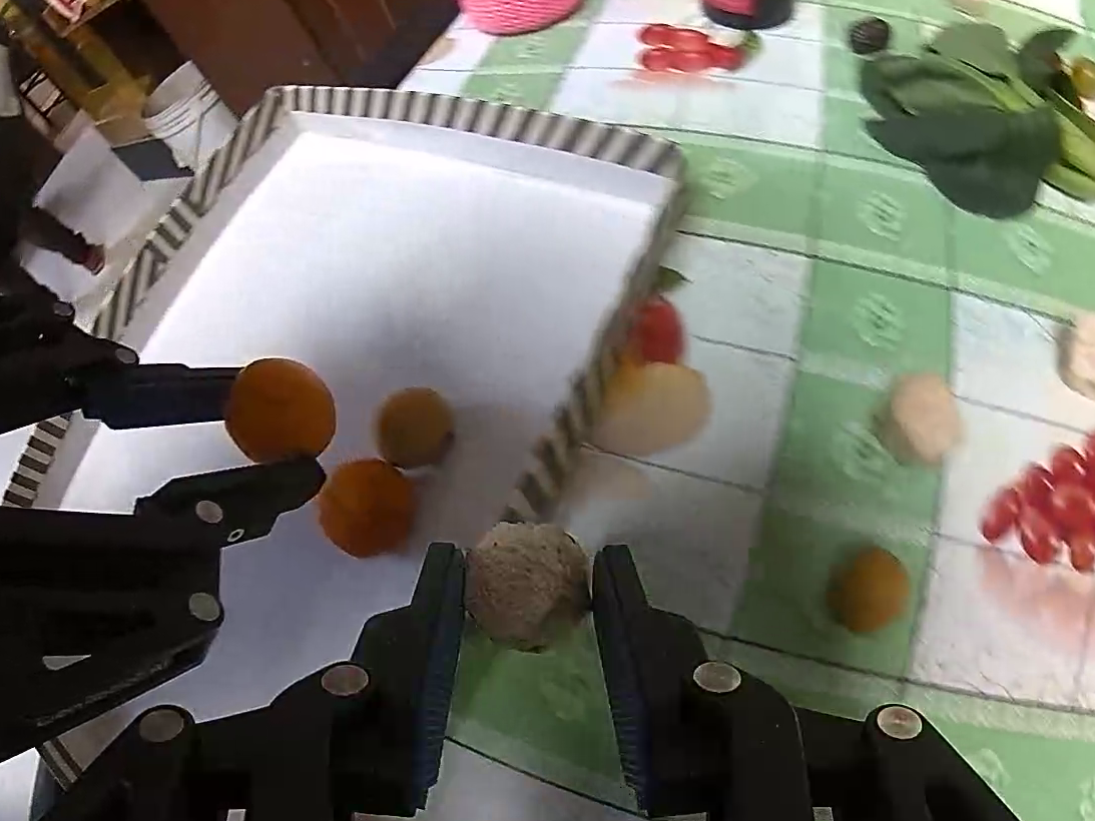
Q: How much distance separates the camera from the orange located at 283,407?
Options: 47mm | 163mm | 87mm | 304mm
A: 163mm
Q: How much is the width of the brown round fruit located at 416,417?
Options: 56mm | 26mm
A: 26mm
Q: What's the camera depth reading for the brown round fruit located at 416,417?
Options: 441mm | 201mm | 92mm
A: 201mm
